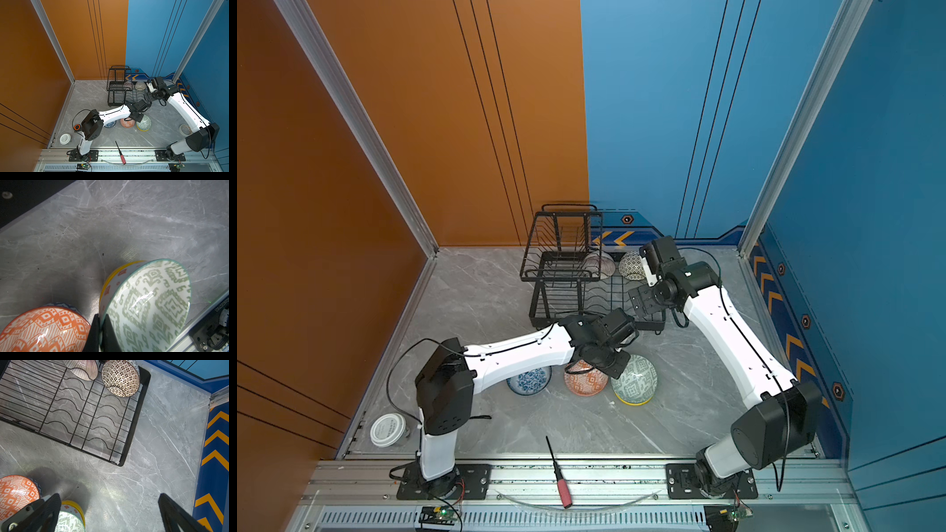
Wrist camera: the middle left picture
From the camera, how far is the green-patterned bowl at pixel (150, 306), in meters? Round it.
0.13

